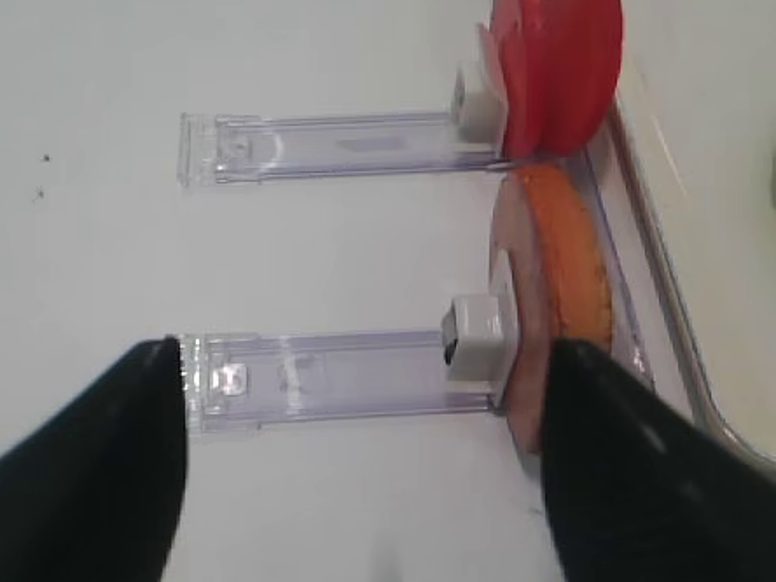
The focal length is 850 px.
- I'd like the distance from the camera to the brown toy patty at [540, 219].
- About 26.5cm
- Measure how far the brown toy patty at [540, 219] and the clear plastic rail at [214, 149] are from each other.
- About 18.4cm
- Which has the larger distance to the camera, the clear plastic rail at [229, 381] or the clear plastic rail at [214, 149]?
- The clear plastic rail at [214, 149]
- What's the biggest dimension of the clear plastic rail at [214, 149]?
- About 14.5cm
